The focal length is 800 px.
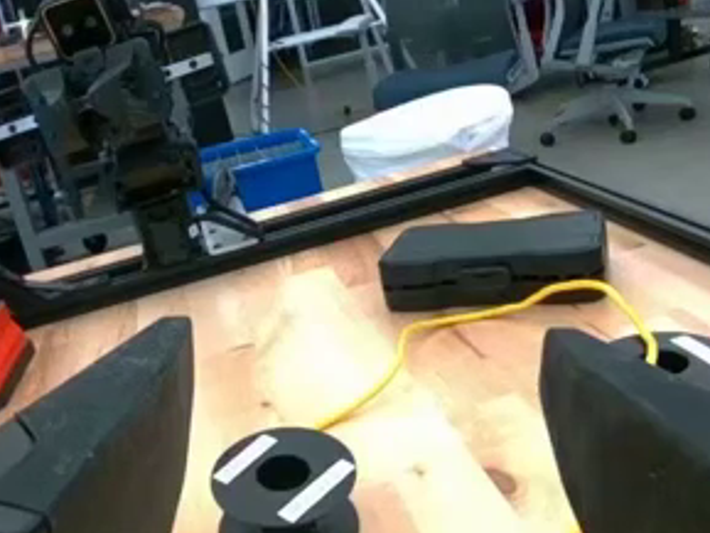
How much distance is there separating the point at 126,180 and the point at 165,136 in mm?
55

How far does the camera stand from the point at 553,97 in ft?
12.888

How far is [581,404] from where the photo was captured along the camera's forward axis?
0.317ft

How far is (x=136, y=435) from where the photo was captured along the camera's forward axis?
78 mm

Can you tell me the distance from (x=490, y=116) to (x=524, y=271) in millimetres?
1407

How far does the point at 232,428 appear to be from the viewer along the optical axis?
1.619 feet

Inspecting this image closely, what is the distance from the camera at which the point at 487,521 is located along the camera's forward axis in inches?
14.75

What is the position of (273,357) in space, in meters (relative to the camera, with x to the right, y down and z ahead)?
(-0.059, 0.064, 0.571)

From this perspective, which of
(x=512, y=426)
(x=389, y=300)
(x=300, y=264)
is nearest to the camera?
(x=512, y=426)

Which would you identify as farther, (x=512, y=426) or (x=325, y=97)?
(x=325, y=97)

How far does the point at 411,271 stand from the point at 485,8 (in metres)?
2.629

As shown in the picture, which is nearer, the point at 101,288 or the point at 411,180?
the point at 101,288

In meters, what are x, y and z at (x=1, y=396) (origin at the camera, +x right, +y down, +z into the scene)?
(-0.266, 0.098, 0.586)

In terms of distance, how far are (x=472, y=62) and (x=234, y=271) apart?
2.399m

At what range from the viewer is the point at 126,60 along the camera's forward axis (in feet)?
1.764

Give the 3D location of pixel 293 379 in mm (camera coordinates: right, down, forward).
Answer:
(-42, 75, 538)

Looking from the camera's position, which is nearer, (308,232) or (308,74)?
(308,232)

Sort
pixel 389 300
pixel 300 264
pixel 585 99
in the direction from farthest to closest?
pixel 585 99, pixel 300 264, pixel 389 300

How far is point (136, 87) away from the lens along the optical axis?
54.6 centimetres

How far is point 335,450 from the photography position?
15.16 inches

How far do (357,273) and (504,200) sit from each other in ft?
0.615

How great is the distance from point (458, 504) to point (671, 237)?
315 mm

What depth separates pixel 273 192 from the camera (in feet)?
7.006
